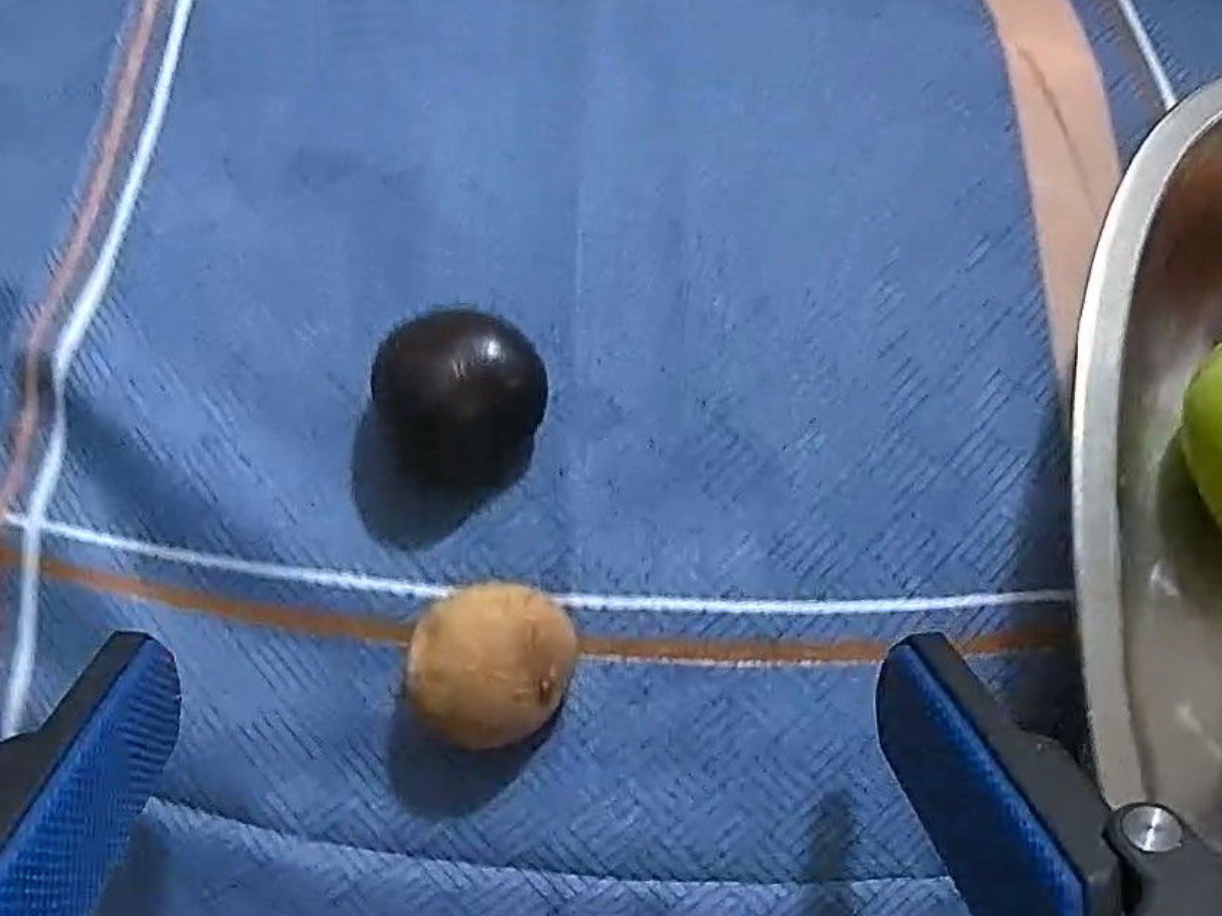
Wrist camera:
Could the gripper sweep through the whole left half of the photo and hit the part of the steel plate at [1168, 207]?
A. no B. yes
=> A.
Reading the photo right to left like a line of Arabic text, do you come to the steel plate at [1168, 207] after or before the photo's centre?
A. after B. before
=> B.
